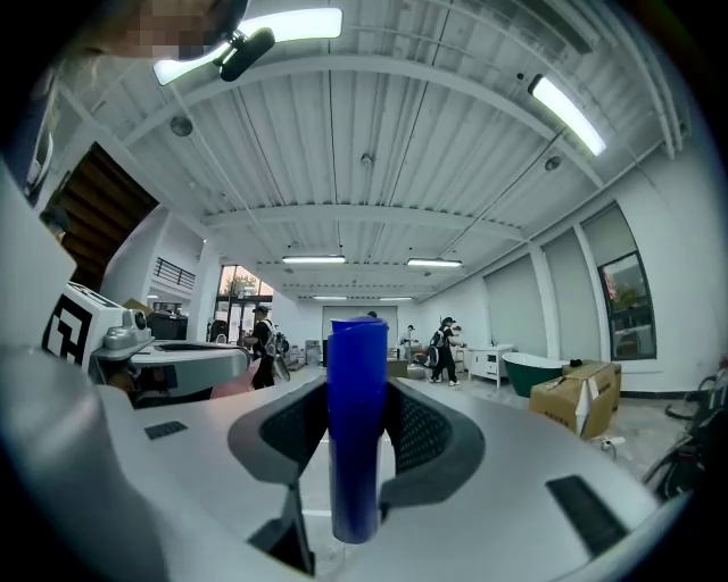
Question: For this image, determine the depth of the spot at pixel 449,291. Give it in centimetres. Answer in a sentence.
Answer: The distance between the lens and the spot at pixel 449,291 is 543.3 centimetres.

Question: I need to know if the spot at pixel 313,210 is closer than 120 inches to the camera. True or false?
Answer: true

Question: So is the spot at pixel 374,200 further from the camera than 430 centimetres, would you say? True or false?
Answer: false

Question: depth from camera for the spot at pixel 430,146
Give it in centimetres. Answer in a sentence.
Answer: Looking through the camera, the spot at pixel 430,146 is about 131.0 centimetres away.

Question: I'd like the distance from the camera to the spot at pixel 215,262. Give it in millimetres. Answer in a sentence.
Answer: The camera is separated from the spot at pixel 215,262 by 2345 millimetres.

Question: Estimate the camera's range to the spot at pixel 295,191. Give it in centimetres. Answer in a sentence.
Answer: Measured from the camera, the spot at pixel 295,191 is 191.4 centimetres away.

